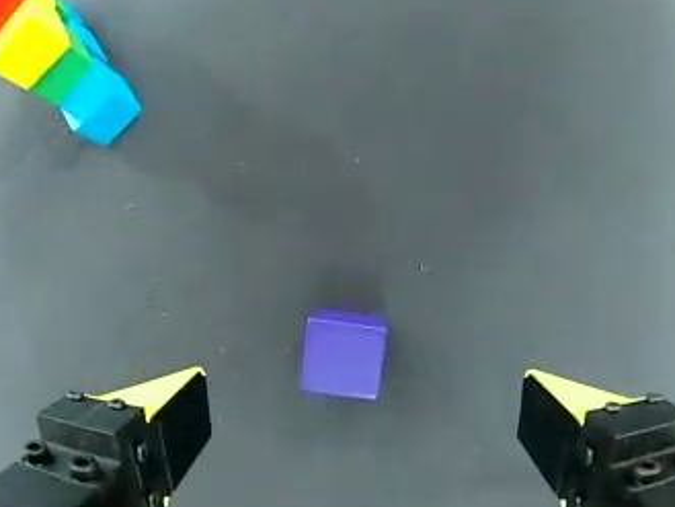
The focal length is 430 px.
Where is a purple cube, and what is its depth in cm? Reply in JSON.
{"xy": [345, 341], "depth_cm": 15.9}
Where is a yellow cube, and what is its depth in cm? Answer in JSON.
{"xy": [29, 44], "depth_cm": 12.6}
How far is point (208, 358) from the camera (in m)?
0.189
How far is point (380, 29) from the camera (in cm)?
20.2
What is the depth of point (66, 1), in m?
0.218
